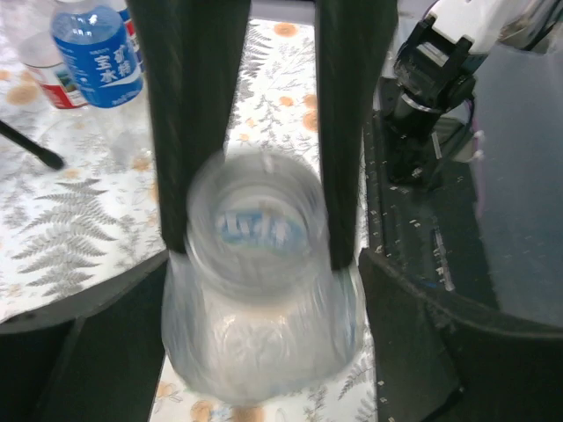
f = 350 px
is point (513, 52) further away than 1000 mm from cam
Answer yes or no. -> no
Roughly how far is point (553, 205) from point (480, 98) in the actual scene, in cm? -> about 20.1 cm
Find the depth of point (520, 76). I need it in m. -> about 0.578 m
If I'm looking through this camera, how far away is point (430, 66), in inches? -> about 14.6 in
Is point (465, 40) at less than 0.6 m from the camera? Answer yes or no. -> yes
